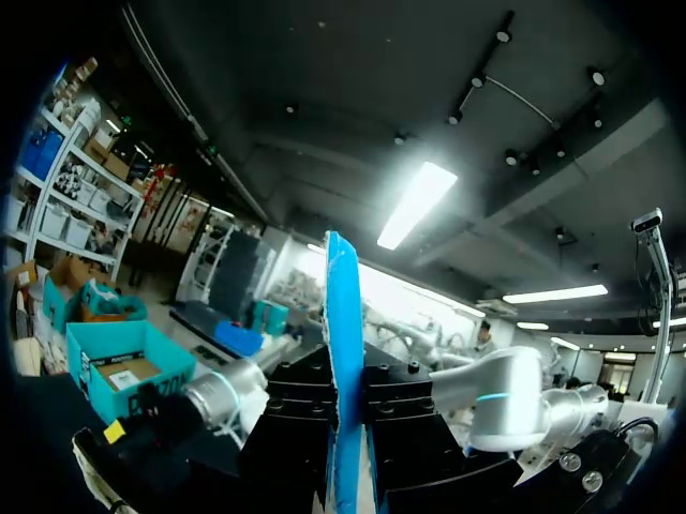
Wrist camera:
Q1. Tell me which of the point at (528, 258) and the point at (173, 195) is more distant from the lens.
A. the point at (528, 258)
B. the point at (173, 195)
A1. B. the point at (173, 195)

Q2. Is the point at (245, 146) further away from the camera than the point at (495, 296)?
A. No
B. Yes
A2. A. No

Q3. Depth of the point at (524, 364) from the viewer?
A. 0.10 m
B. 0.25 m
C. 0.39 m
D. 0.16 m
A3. B. 0.25 m

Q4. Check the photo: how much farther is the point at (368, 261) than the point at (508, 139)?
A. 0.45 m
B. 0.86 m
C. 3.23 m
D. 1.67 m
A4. C. 3.23 m

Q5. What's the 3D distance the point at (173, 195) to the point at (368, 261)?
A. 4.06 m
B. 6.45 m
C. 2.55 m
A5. A. 4.06 m

